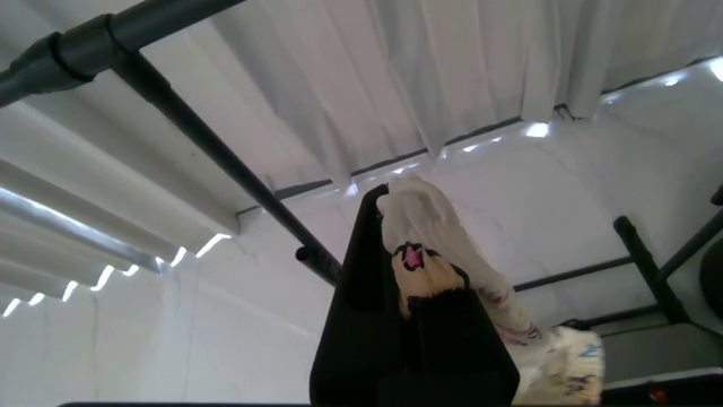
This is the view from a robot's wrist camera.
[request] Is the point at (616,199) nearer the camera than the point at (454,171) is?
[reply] Yep
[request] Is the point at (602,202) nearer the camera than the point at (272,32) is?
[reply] Nope
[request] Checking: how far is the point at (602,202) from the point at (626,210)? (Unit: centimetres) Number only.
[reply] 6.8
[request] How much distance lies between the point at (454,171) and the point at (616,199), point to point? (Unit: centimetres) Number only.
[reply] 53.2
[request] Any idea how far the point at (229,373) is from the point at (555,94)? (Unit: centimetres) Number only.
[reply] 152.2
